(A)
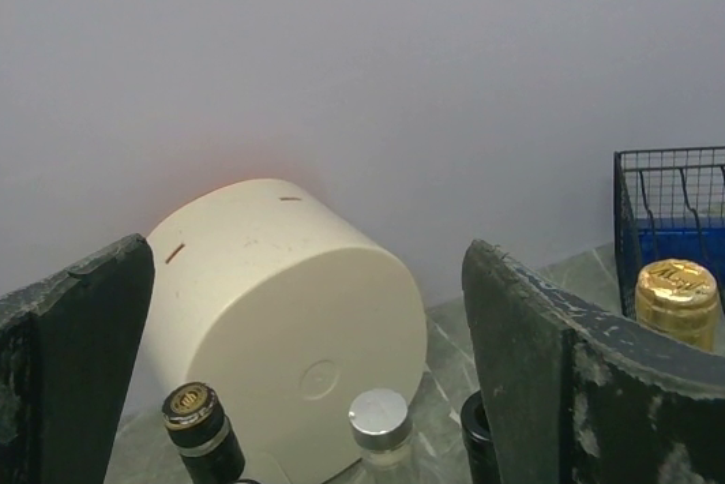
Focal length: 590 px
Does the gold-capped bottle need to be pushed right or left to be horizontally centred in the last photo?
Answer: left
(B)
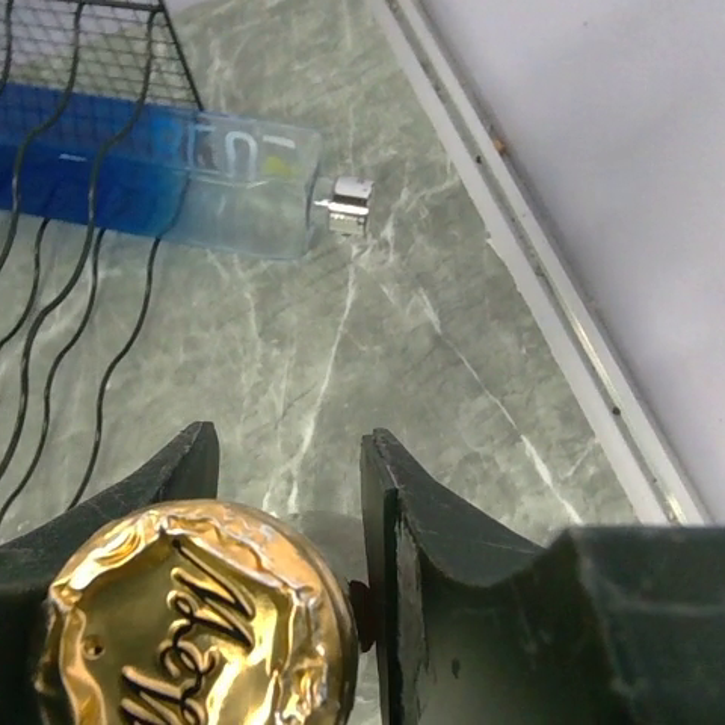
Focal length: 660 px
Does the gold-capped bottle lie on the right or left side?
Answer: left
